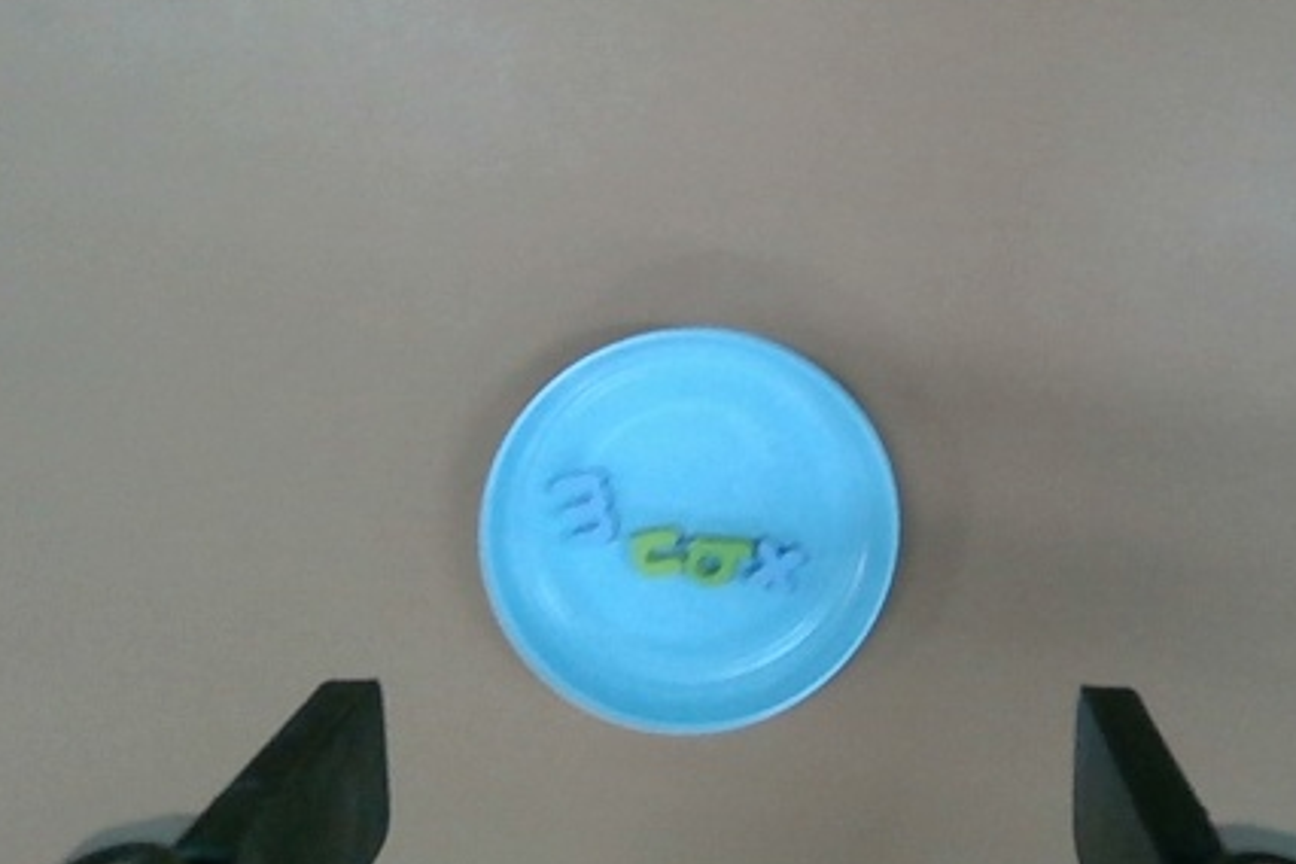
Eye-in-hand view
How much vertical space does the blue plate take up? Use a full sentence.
In this pose, the height of the blue plate is 1.9 cm.
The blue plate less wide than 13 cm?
No
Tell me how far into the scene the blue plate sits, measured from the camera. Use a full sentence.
As far as I can tell, the blue plate is 58.6 cm from the camera.
